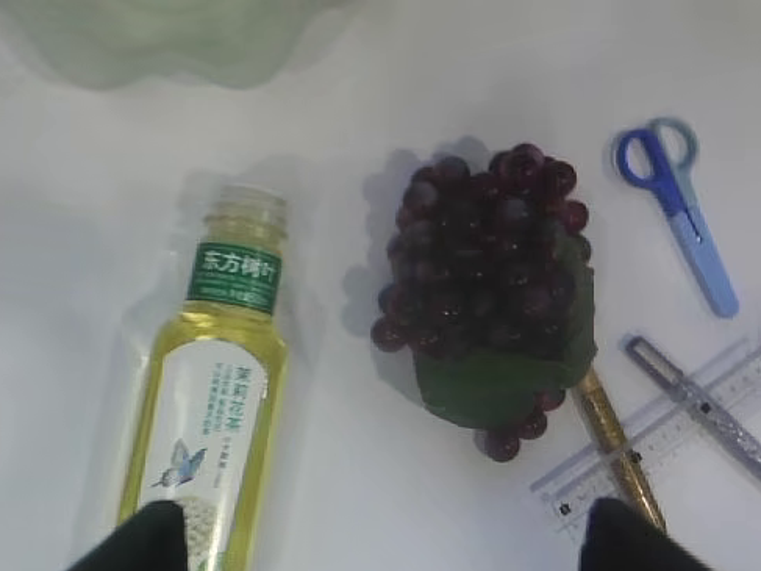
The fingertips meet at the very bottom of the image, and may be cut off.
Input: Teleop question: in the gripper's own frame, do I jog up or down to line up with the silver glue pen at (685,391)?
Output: Down
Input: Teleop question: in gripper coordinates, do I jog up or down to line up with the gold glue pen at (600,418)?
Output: Down
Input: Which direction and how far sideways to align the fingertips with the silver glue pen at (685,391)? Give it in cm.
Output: Right: 17.1 cm
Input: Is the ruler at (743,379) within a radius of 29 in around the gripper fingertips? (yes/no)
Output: Yes
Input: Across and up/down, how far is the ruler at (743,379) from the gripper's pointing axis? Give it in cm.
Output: Right: 20.9 cm and down: 10.2 cm
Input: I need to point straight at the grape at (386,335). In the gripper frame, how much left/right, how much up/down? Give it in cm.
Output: Right: 0.4 cm and down: 5.4 cm
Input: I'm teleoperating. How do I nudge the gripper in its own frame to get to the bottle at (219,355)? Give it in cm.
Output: Left: 6.8 cm, down: 4.8 cm and forward: 20.5 cm
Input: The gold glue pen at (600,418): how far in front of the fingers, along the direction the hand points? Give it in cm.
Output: Roughly 27.8 cm
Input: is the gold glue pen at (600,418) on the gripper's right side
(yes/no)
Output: Yes
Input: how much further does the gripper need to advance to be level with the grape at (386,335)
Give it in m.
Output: Roughly 0.249 m
